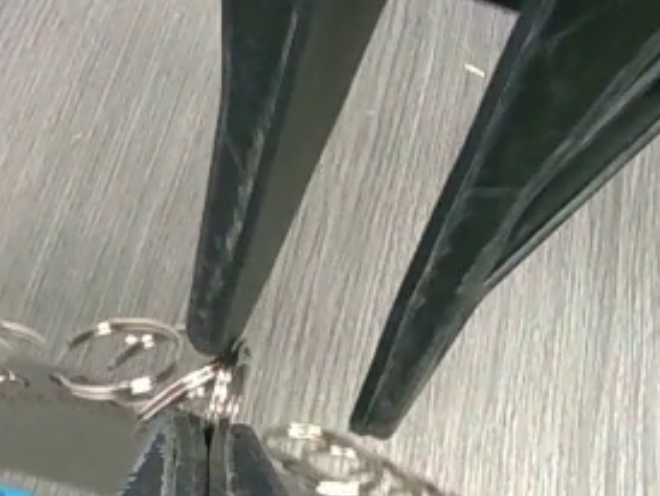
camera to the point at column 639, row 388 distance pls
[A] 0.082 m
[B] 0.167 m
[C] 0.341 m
C
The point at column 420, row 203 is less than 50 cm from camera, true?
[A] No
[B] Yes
B
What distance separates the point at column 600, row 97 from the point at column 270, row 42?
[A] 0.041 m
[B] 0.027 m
A
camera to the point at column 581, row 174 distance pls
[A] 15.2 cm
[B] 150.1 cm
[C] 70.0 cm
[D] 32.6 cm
A
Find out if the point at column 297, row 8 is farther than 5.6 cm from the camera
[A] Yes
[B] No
A
